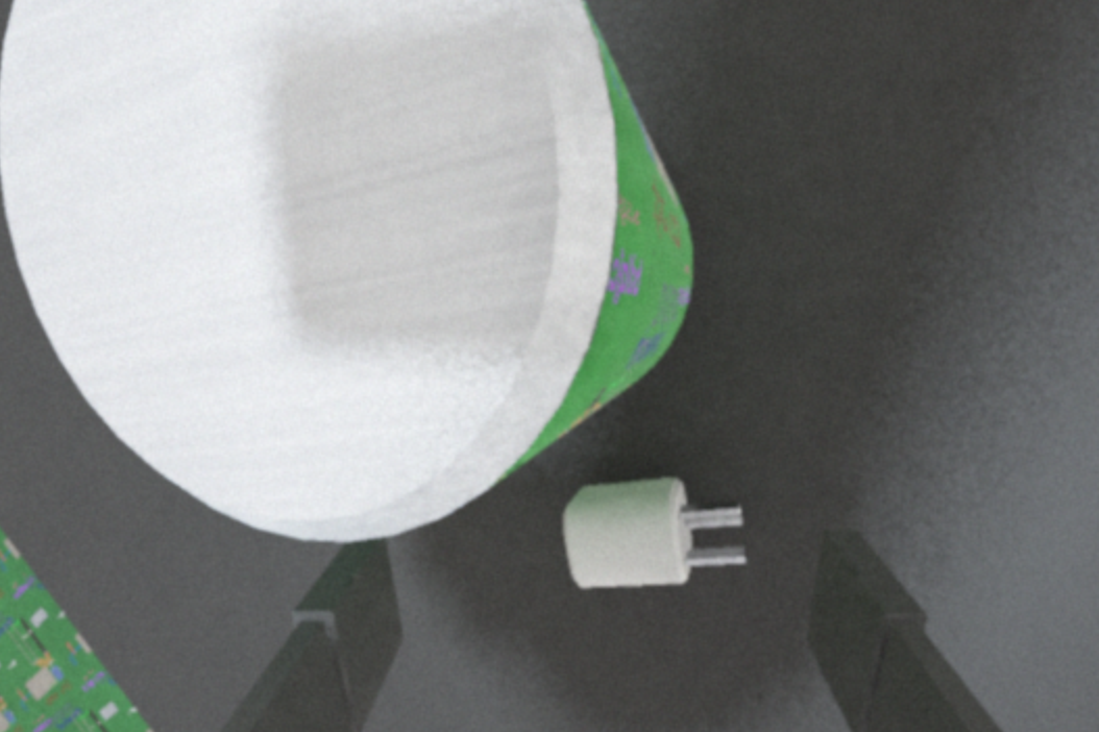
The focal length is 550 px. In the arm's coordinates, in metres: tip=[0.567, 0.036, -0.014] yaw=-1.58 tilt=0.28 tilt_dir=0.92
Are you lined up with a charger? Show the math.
Charger: at (643, 532)
Spot straight below the gripper: (628, 528)
Error right in the picture ≈ 0.004 m
Error up in the picture ≈ -0.001 m
Picture right, in the arm's axes = (cos(yaw), sin(yaw)) = (cos(-1.58), sin(-1.58)) = (-0.009, -1.000)
Picture up, in the arm's axes = (-sin(yaw), cos(yaw)) = (1.000, -0.009)
Move = error right · picture right + error up · picture up = 0.004 · (-0.009, -1.000) + (-0.001) · (1.000, -0.009) = (-0.001, -0.004) m
Goal = tip + move = (0.567, 0.036) + (-0.001, -0.004) = (0.566, 0.032) m
Distance to move = √((-0.001)² + (-0.004)²) = 0.004 m
Lined up (within 0.02 m)? 0.004 < 0.02, so yes
